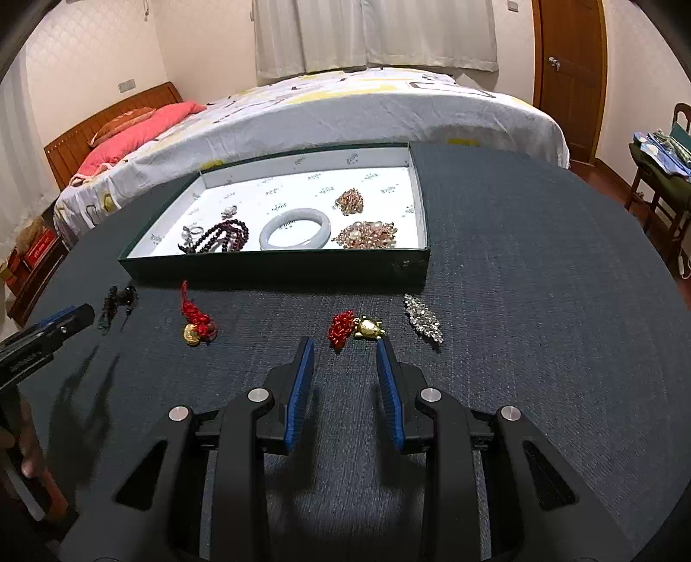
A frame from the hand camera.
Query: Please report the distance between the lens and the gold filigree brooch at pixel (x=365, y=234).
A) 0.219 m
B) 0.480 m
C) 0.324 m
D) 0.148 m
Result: A)
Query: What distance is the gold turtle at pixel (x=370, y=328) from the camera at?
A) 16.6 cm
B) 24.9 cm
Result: A)
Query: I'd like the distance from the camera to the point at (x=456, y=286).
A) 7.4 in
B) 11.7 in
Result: A)
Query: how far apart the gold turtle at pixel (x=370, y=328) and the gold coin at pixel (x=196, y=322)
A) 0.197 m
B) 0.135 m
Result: B)
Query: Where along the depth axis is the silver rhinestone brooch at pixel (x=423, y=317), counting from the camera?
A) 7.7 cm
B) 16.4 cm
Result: B)
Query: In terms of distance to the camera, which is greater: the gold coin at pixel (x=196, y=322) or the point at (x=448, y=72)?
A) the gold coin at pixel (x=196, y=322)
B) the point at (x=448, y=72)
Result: B)
